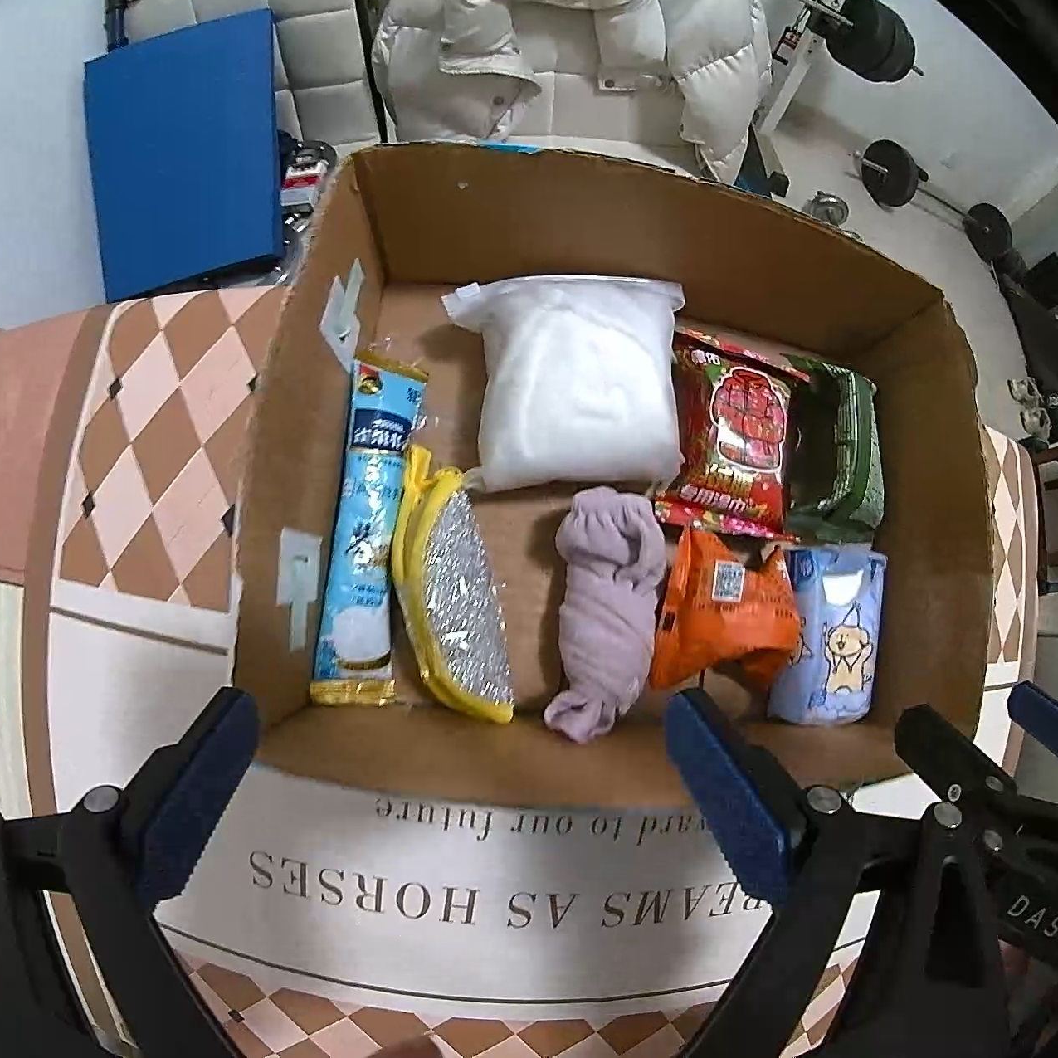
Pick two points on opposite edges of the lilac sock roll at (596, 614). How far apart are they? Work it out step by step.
True size ≈ 4.2 cm
Edge pixels: (560, 612), (654, 618)
Apparent size = √((654 − 560)² + (618 − 612)²) = 94 px
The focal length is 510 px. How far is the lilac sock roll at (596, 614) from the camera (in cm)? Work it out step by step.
Depth = focal length × true size / apparent size = 510 × 4.2 / 94 = 22.8 cm
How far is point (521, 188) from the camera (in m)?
0.183
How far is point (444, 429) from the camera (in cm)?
25.5
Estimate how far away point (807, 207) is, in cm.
101.2
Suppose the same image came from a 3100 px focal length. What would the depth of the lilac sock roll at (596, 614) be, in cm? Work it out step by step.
Depth = focal length × true size / apparent size = 3100 × 4.2 / 94 = 138.5 cm
